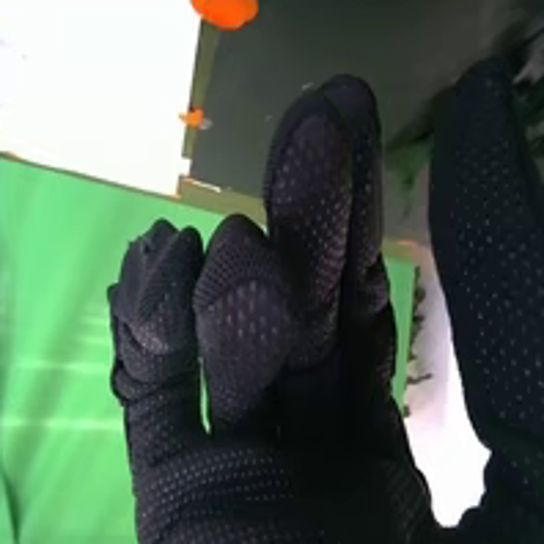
<question>What's the extra depth of the point at (114,81) beyond the orange fastener seen at (226,4)? Answer in a sentence.</question>
<answer>The depth gap between the orange fastener seen at (226,4) and the farther point at (114,81) is 58 mm.</answer>
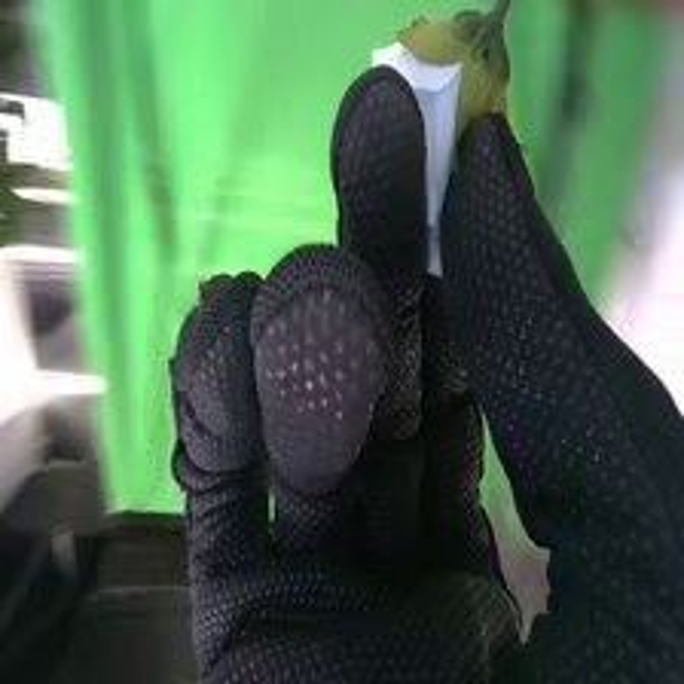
<question>What's the extra depth of the point at (44,297) beyond the point at (184,87)? Answer in a sentence.</question>
<answer>The depth gap between the point at (184,87) and the farther point at (44,297) is 2374 mm.</answer>
